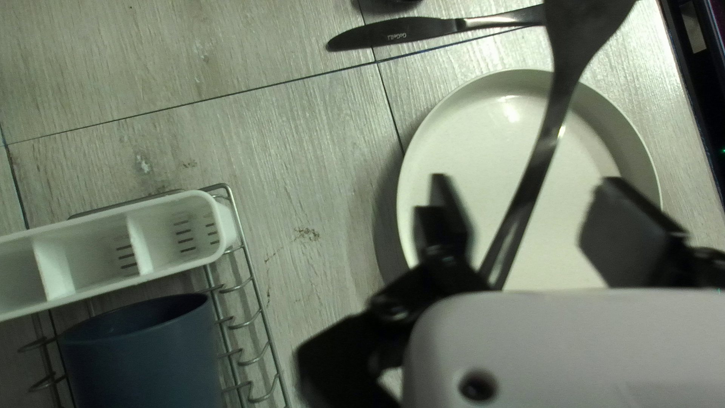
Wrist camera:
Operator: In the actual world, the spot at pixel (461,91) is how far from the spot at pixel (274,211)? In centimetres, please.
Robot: 19.4
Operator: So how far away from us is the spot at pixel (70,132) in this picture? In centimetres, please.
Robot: 32.4
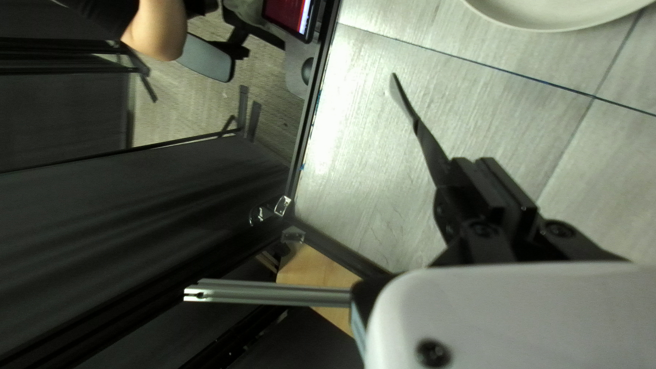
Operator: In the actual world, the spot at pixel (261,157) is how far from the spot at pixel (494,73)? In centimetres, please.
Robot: 136.0
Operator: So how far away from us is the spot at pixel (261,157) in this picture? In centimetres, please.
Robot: 167.9
